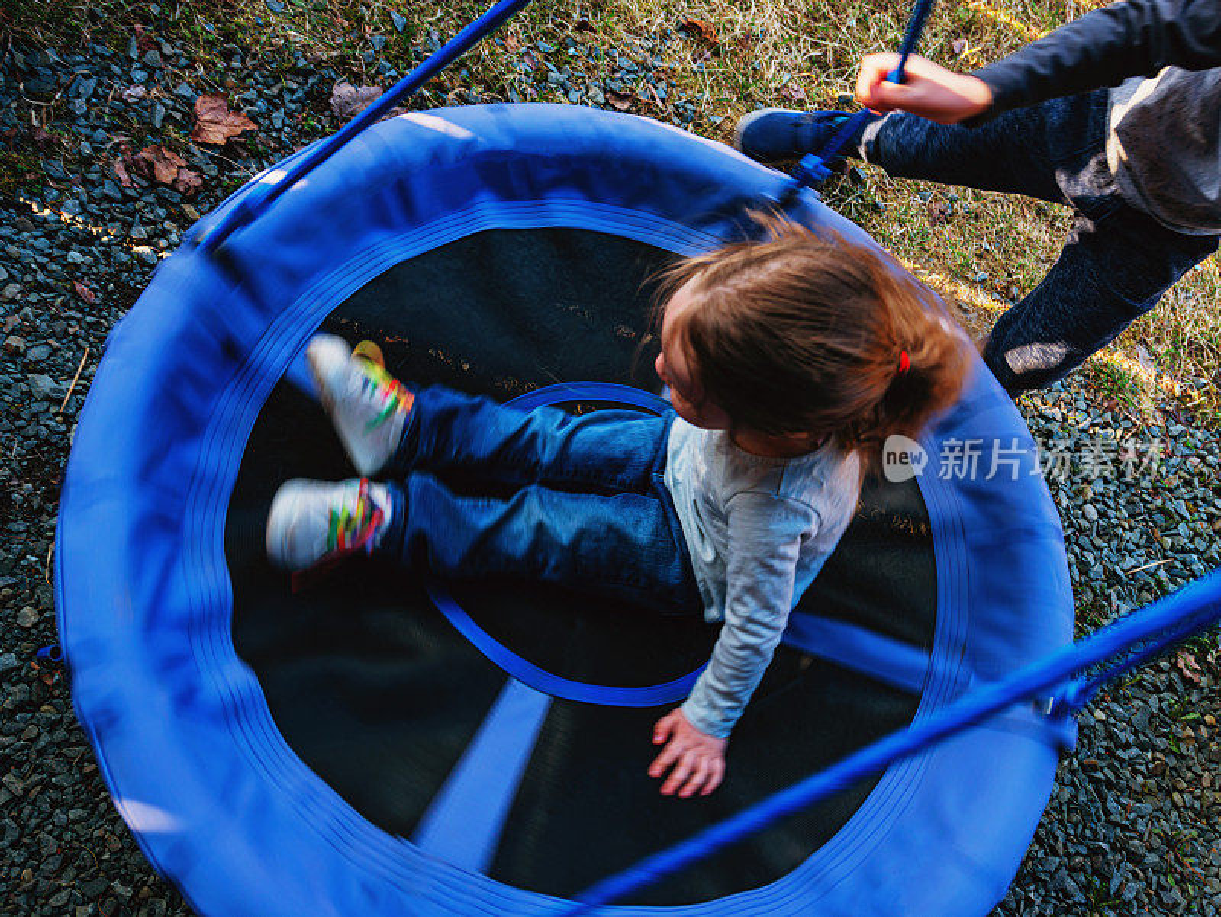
- How far back from the lens is the white sneaker seen at (359,400) (centimetres)?
- 116.3 cm.
- Find the distance between the spot at (319,585) and the camera. (in centimetres)
- 114.0 cm.
- Give me the range from the camera to the spot at (119,93). (in centimetres)
- 153.9 cm.
- If you stretched a string from the white sneaker seen at (359,400) straight to the light blue long-sleeve top seen at (751,551), how long would it be (centimetres)?
- 44.4 cm.
- Estimate the real-world distance between the blue jeans seen at (541,499) and the spot at (641,148). (in centimetres)
- 46.9 cm.
- Looking at this photo, is the blue jeans seen at (541,499) farther from the camera than the light blue long-sleeve top seen at (751,551)?
- Yes.
- Please report the distance between the lens and the spot at (215,170). (in centimetres)
- 153.8 cm.
- What's the camera depth reading for the spot at (641,148) (centimetres)?
- 135.2 cm.
